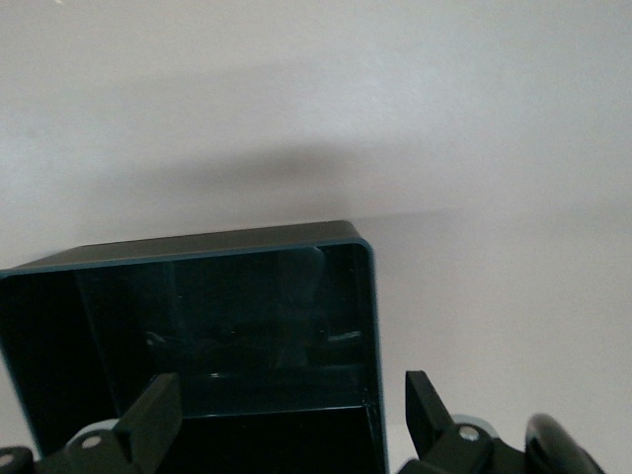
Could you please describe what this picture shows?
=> A dark, open, box-like container is seen against a plain pale surface, with parts of a black gripper along the bottom edge.
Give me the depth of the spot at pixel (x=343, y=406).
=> 44.8 centimeters, roughly.
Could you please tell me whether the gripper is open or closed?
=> It is open.
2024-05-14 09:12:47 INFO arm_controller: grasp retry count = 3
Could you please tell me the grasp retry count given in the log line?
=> The grasp retry count is 3.
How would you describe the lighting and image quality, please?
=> The lighting is soft and rather dim, and the picture looks slightly grainy.
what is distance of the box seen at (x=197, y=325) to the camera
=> That's 42.5 centimeters.
